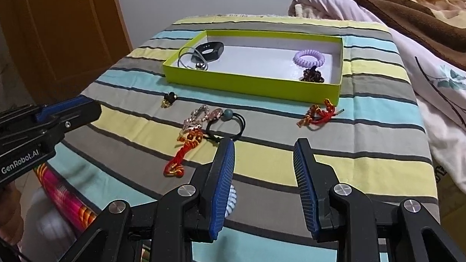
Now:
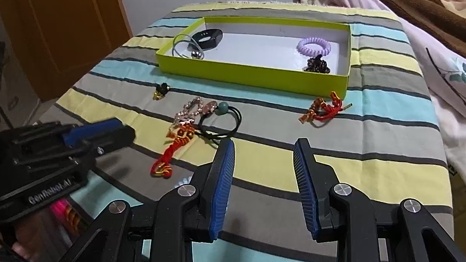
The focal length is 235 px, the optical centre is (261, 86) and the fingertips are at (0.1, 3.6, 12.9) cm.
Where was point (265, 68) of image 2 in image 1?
[264, 78]
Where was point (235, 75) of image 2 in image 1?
[237, 85]
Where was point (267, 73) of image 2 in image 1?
[267, 83]
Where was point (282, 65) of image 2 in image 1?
[279, 76]
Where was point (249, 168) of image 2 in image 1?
[252, 166]
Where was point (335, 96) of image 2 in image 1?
[329, 103]
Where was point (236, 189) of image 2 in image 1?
[240, 184]
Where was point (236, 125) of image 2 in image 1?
[240, 130]
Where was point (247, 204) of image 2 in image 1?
[251, 197]
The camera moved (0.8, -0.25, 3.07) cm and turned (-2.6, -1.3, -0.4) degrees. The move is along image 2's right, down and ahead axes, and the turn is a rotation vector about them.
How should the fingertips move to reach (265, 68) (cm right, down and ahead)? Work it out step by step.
Same point in image 1: (264, 78)
Lens distortion: small
With the camera's turn undone = (264, 78) rotated by (2.6, 1.3, 0.4) degrees = (269, 67)
Shift in x = 269 − 265 = 4 px, too small to triangulate
Depth by eye ≈ 27.6 cm
Right of the camera = (x − centre x) × depth ÷ focal length = (265 − 261) × 27.6 ÷ 235 = 0.5 cm
Down from the camera = (y − centre y) × depth ÷ focal length = (68 − 86) × 27.6 ÷ 235 = -2.1 cm
Offset = (right, down, depth) − fingertips = (0.5, -2.1, 27.6) − (0.1, 3.6, 12.9) = (0.4, -5.7, 14.7) cm
Is that point where the fingertips would close? no
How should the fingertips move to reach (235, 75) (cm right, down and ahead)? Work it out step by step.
Same point in image 1: (237, 85)
Lens distortion: small
With the camera's turn undone = (237, 85) rotated by (2.6, 1.3, 0.4) degrees = (242, 74)
Shift in x = 242 − 235 = 7 px, too small to triangulate
Depth by eye ≈ 29.9 cm
Right of the camera = (x − centre x) × depth ÷ focal length = (235 − 261) × 29.9 ÷ 235 = -3.3 cm
Down from the camera = (y − centre y) × depth ÷ focal length = (75 − 86) × 29.9 ÷ 235 = -1.4 cm
Offset = (right, down, depth) − fingertips = (-3.3, -1.4, 29.9) − (0.1, 3.6, 12.9) = (-3.4, -5.0, 17.0) cm
Is that point where the fingertips would close? no
